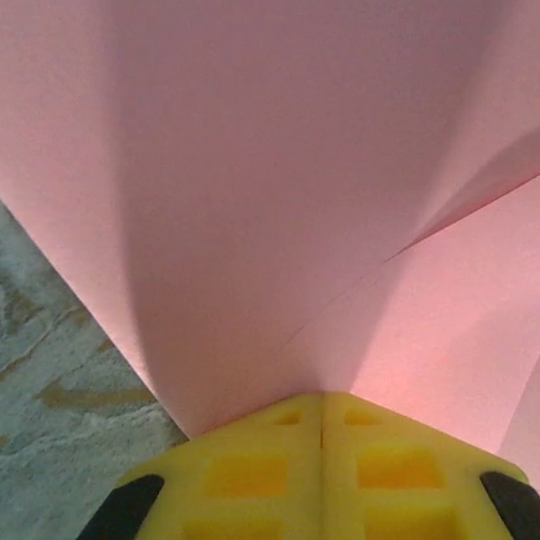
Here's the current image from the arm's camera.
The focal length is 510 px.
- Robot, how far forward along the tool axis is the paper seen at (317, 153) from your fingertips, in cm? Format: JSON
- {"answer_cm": 0.7}
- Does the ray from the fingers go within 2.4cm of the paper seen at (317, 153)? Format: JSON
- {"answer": false}
